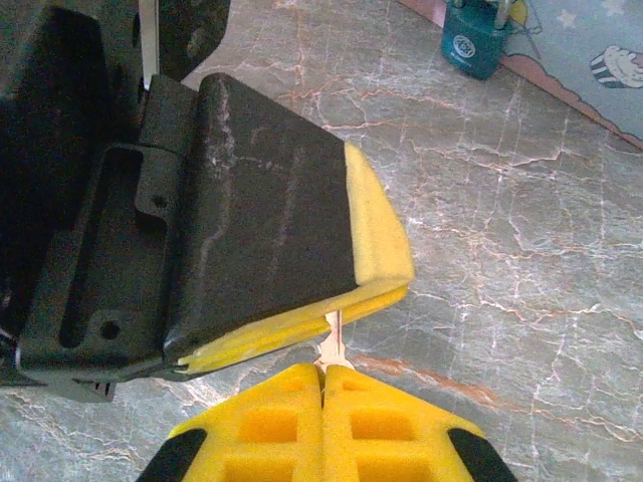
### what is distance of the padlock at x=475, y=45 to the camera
5.8 inches

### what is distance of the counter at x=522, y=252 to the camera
5.7 inches

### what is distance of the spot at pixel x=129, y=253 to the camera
2.9 inches

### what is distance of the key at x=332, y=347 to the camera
6.0 inches

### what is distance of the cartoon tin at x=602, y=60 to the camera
4.9 inches

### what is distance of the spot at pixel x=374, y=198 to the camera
3.5 inches

